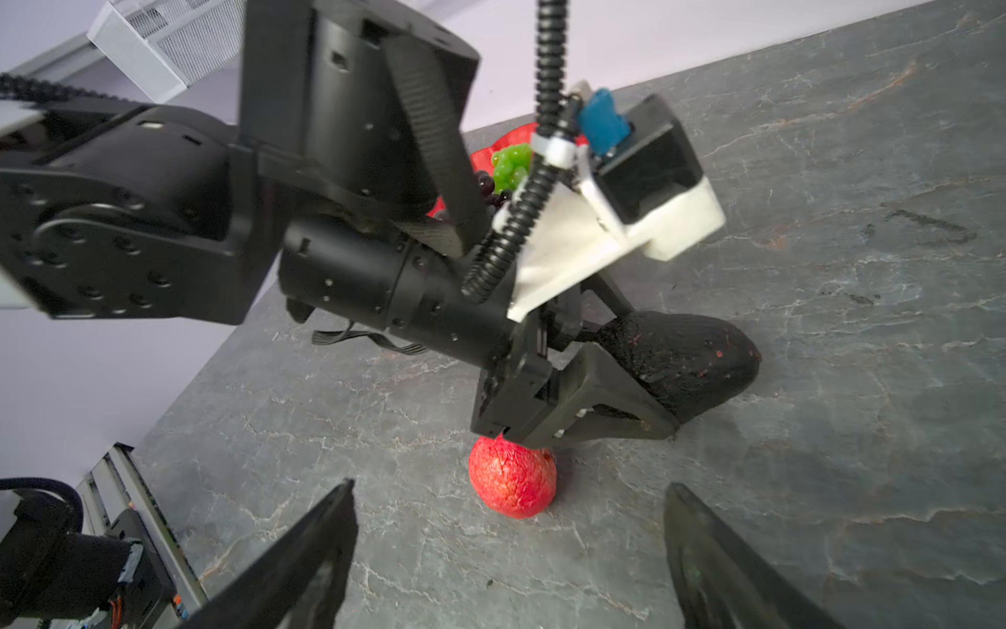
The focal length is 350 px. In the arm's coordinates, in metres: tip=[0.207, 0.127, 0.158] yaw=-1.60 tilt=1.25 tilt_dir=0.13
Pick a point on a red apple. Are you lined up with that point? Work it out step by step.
Red apple: pixel (511, 483)
Where the gripper would land if it went straight down: (623, 576)
Gap right in the picture ~ -0.044 m
Gap up in the picture ~ 0.039 m
Picture right, in the arm's axes = (cos(yaw), sin(yaw)) = (cos(-1.60), sin(-1.60)) = (-0.029, -1.000)
Picture up, in the arm's axes = (-sin(yaw), cos(yaw)) = (1.000, -0.029)
Move = gap right * picture right + gap up * picture up = -0.044 * (-0.029, -1.000) + 0.039 * (1.000, -0.029) = (0.040, 0.043) m
New position = tip + move = (0.207, 0.127) + (0.040, 0.043) = (0.247, 0.170) m
Length of the move = sqrt(0.040**2 + 0.043**2) = 0.059 m
Lined up (within 0.02 m)? 0.059 >= 0.02, so no
